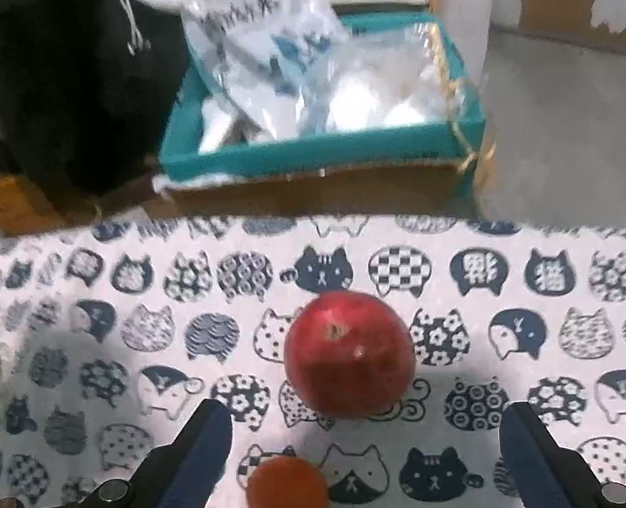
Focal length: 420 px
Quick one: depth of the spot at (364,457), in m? 0.220 m
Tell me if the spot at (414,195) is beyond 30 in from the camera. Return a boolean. false
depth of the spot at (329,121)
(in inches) 16.9 in
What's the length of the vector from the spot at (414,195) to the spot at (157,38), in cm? 39.3 cm
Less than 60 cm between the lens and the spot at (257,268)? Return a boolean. true
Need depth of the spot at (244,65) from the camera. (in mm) 448 mm
